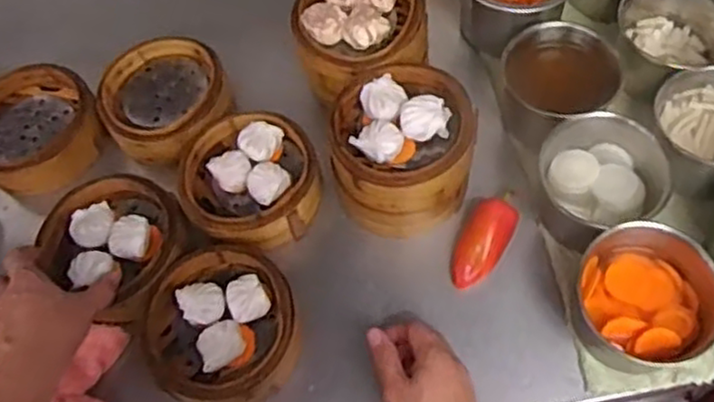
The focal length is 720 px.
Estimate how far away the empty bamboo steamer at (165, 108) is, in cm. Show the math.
Edges: (112, 139), (211, 48)
True span: about 15.6 cm
Span in pixels = sqrt((211 - 112)^2 + (139 - 48)^2) = 134 px
Distance = focal length * true span / span in pixels = 720 * 15.6 / 134 = 83.8 cm
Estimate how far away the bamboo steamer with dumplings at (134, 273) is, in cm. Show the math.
Edges: (172, 194), (95, 321)
True span: about 15.2 cm
Span in pixels = sqrt((172 - 95)^2 + (321 - 194)^2) = 149 px
Distance = focal length * true span / span in pixels = 720 * 15.2 / 149 = 73.4 cm
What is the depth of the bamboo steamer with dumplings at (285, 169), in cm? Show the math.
Edges: (178, 180), (321, 180)
True span: about 15.4 cm
Span in pixels = 321 - 178 = 143 px
Distance = focal length * true span / span in pixels = 720 * 15.4 / 143 = 77.5 cm
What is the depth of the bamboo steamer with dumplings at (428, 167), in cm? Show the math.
Edges: (402, 64), (402, 238)
True span: about 18.1 cm
Span in pixels = 238 - 64 = 174 px
Distance = focal length * true span / span in pixels = 720 * 18.1 / 174 = 74.9 cm
